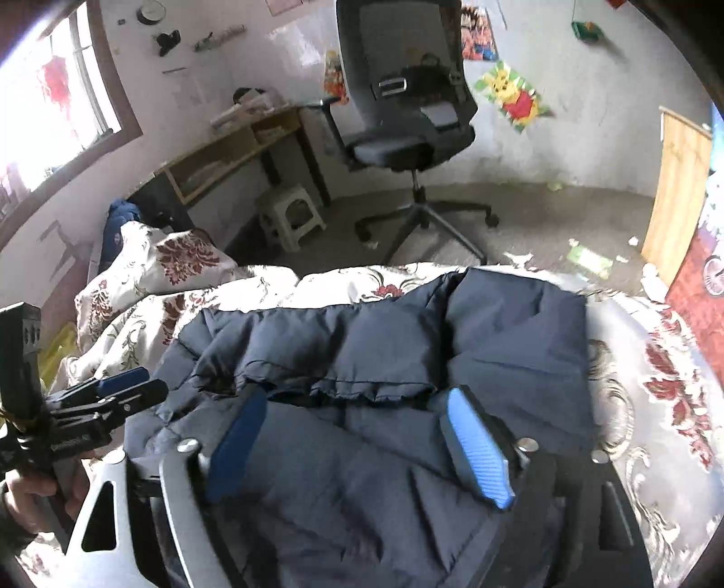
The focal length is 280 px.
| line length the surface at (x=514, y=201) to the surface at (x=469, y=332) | 140.2 cm. |
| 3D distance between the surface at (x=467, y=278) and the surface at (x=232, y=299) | 38.0 cm. |
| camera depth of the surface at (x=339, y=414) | 19.2 cm. |
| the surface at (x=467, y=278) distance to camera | 24.1 cm. |
